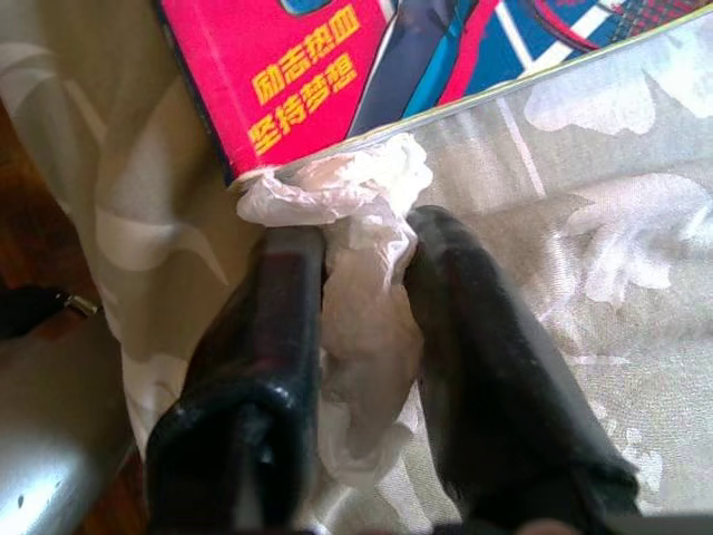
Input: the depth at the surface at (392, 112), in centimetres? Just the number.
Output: 9.4
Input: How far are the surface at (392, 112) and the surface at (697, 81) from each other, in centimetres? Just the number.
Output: 8.0
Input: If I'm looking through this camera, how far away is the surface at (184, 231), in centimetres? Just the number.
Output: 10.2
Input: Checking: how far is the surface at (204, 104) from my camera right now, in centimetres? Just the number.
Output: 9.0
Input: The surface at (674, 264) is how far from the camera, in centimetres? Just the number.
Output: 11.3
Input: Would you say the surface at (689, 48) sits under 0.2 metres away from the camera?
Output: Yes.
